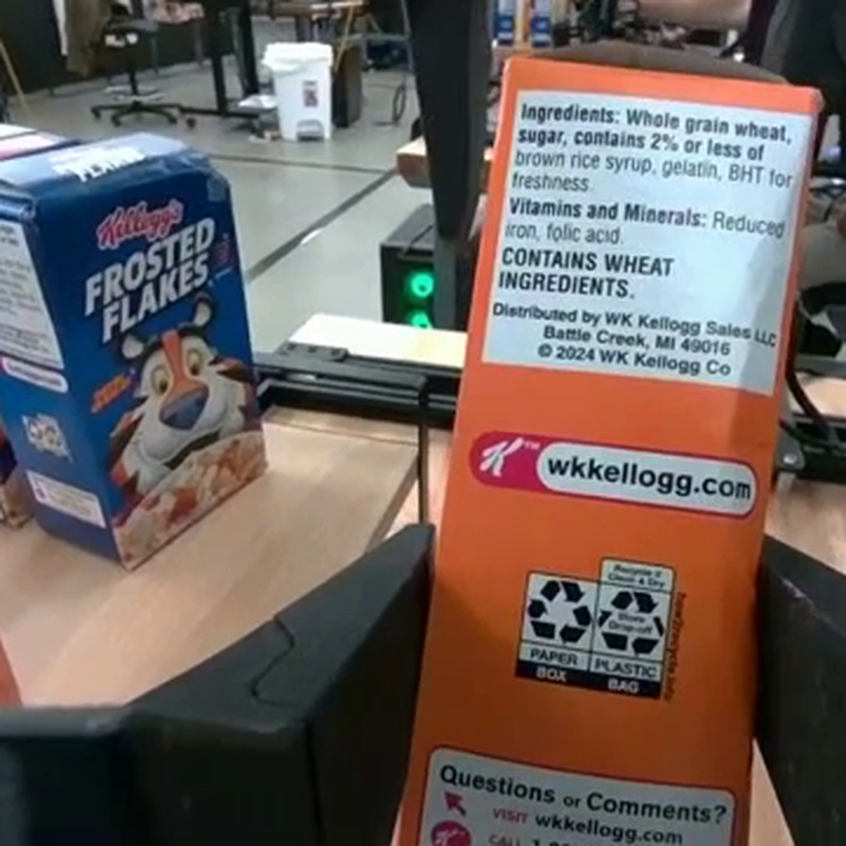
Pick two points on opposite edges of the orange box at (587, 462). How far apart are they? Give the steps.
Real size ≈ 3.8 cm
Edge pixels: (451, 449), (767, 480)
Size in pixels = sqrt((767 - 451)^2 + (480 - 449)^2) = 318 px
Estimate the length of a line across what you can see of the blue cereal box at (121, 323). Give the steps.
Real size ≈ 12.7 cm
Edge pixels: (62, 148), (190, 524)
Size in pixels = sqrt((190 - 62)^2 + (524 - 148)^2) = 397 px
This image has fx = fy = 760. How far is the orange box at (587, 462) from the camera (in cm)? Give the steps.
Distance from the camera = focal length * real size / size in pixels = 760 * 3.8 / 318 = 9.1 cm
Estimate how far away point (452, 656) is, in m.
0.090
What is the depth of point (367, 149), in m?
5.303
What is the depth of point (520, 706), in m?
0.089
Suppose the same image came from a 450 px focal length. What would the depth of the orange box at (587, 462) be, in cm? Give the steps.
Distance from the camera = focal length * real size / size in pixels = 450 * 3.8 / 318 = 5.4 cm
